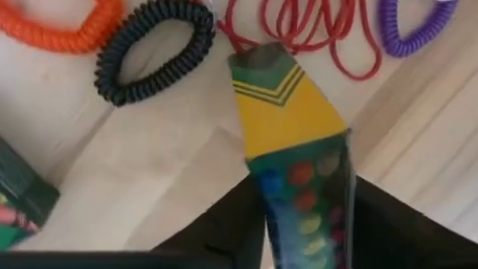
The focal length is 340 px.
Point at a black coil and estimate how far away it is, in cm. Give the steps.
Pixel: (160, 9)
Edges: (105, 98), (200, 4)
Apparent size = √((200 - 105)² + (98 - 4)²) = 134 px
True size ≈ 5.9 cm
Depth = focal length · true size / apparent size = 340 · 5.9 / 134 = 15.0 cm
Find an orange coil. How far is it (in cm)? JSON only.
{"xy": [84, 40], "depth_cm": 14.0}
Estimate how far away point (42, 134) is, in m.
0.154
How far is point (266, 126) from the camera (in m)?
0.089
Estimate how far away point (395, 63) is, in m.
0.200
